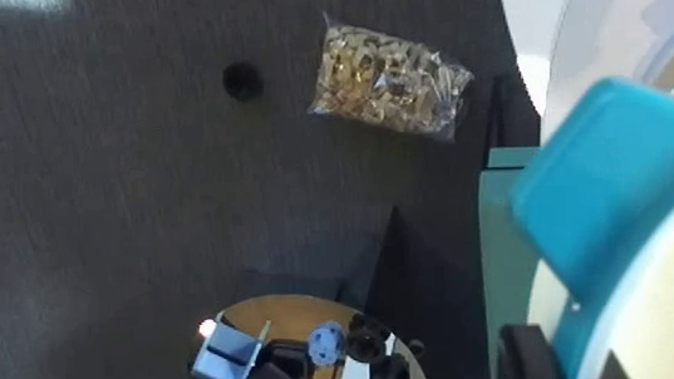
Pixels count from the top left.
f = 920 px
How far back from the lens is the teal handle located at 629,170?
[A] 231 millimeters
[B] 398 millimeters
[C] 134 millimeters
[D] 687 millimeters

[C] 134 millimeters

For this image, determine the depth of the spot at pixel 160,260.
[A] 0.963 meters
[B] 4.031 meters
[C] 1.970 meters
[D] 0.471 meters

[C] 1.970 meters

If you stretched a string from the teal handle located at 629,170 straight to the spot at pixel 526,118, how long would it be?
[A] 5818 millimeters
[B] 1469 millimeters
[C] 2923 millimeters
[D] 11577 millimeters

[B] 1469 millimeters

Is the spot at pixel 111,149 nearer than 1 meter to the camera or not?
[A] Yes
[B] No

[B] No

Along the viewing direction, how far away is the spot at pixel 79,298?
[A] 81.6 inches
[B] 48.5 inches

[A] 81.6 inches

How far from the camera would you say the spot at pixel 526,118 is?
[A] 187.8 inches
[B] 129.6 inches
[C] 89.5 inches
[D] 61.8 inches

[D] 61.8 inches

